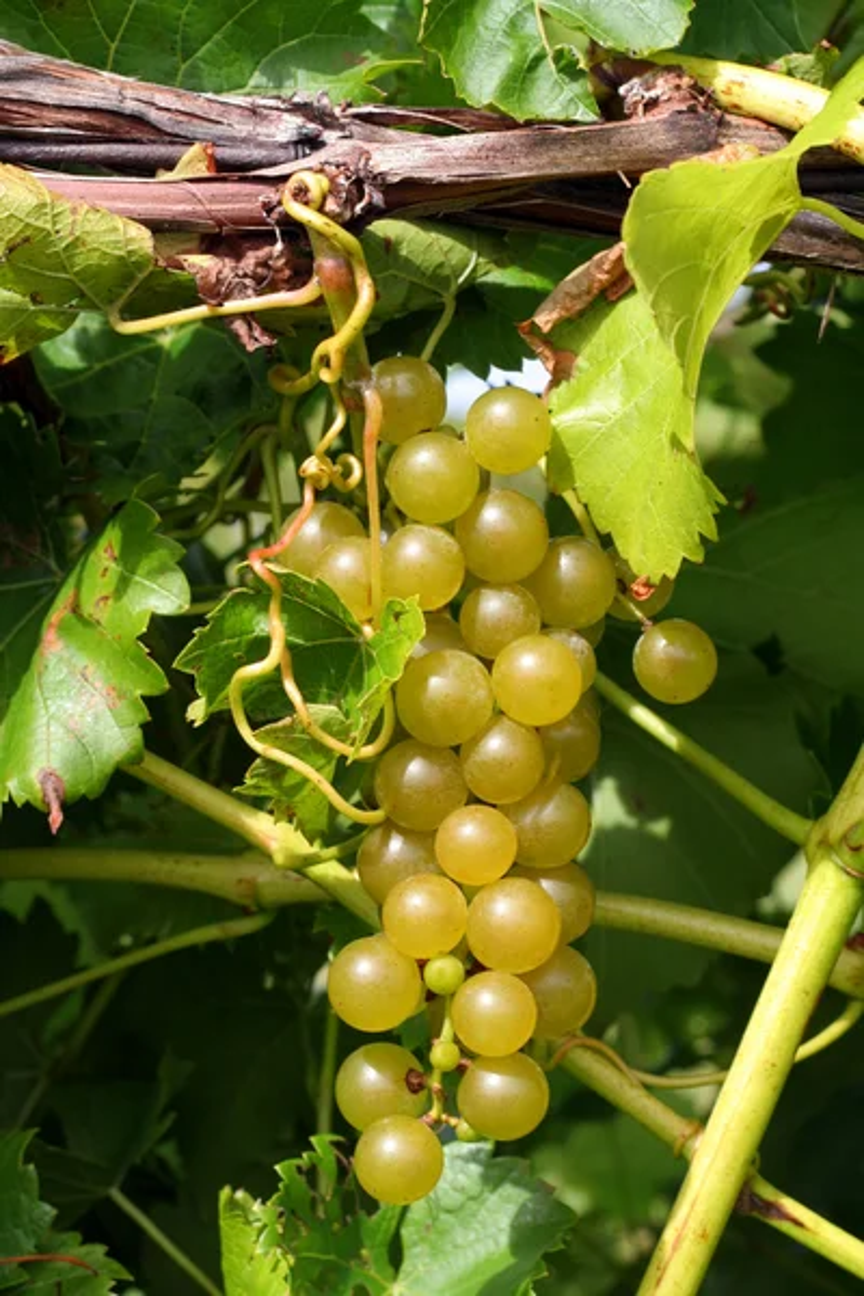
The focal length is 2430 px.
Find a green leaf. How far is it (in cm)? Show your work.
Location: (631, 439)
Endpoints: (597, 303), (670, 575)
Size in pixels = √((670 − 597)² + (575 − 303)²) = 282 px
Real size ≈ 4.8 cm
Distance from the camera = focal length × real size / size in pixels = 2430 × 4.8 / 282 = 41.4 cm
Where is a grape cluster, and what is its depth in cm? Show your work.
Location: (476, 778)
Endpoints: (424, 1193), (502, 389)
Size in pixels = √((502 − 424)² + (1193 − 389)²) = 808 px
Real size ≈ 13.5 cm
Distance from the camera = focal length × real size / size in pixels = 2430 × 13.5 / 808 = 40.6 cm
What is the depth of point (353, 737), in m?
0.409
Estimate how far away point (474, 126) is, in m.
0.418
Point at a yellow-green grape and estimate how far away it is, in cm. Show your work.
Location: (374, 983)
Endpoints: (346, 945), (400, 1024)
Size in pixels = √((400 − 346)² + (1024 − 945)²) = 96 px
Real size ≈ 1.6 cm
Distance from the camera = focal length × real size / size in pixels = 2430 × 1.6 / 96 = 40.5 cm
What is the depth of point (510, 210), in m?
0.420
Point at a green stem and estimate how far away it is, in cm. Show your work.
Location: (707, 763)
Endpoints: (595, 681), (806, 839)
Size in pixels = √((806 − 595)² + (839 − 681)²) = 264 px
Real size ≈ 4.9 cm
Distance from the camera = focal length × real size / size in pixels = 2430 × 4.9 / 264 = 45.1 cm
